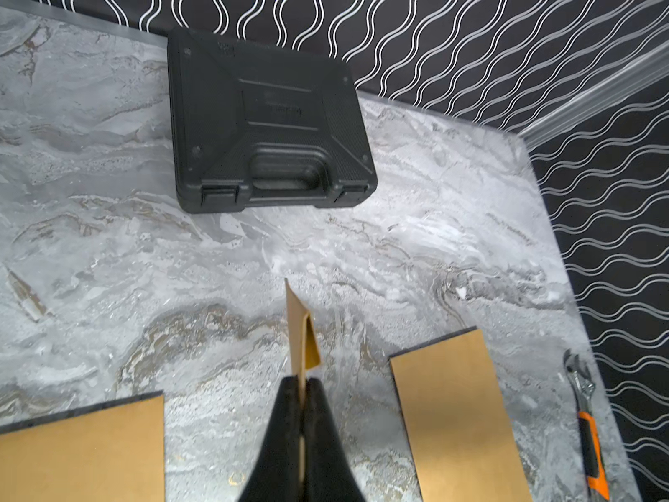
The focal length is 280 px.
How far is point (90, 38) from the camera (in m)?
0.324
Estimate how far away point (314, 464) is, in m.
0.061
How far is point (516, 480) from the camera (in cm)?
37.3
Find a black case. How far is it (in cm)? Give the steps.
Location: (270, 137)
Edges: (171, 121), (360, 113)
Size in pixels = √((360 − 171)² + (121 − 113)²) = 189 px
Real size ≈ 22.4 cm
Distance from the camera = focal length × real size ÷ size in pixels = 280 × 22.4 ÷ 189 = 33.2 cm
